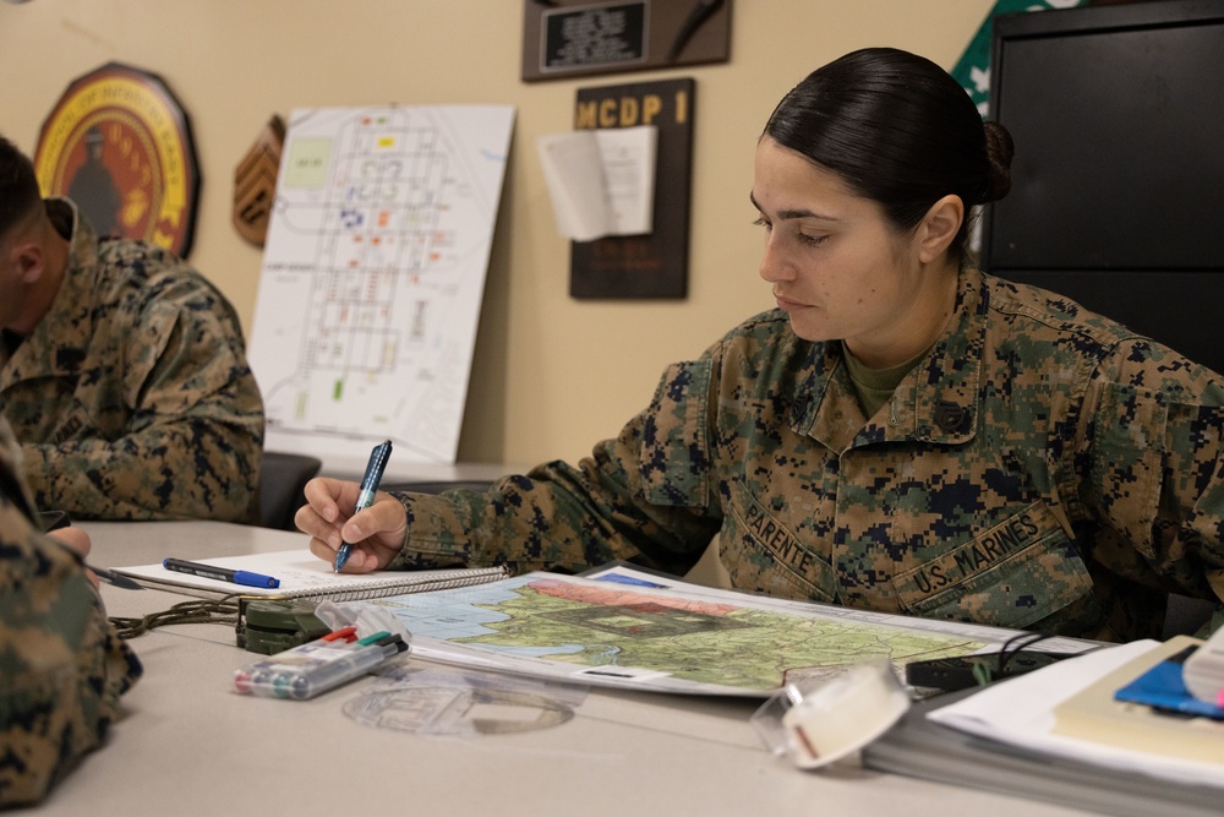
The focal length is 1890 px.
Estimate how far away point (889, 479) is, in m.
1.494
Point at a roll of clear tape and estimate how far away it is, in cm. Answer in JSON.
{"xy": [831, 714], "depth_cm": 103.5}
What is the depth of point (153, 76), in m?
3.121
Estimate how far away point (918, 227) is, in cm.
150.7
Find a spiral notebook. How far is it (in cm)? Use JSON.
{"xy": [307, 577], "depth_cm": 144.5}
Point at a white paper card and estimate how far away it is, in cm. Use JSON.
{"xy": [601, 180], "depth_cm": 254.5}
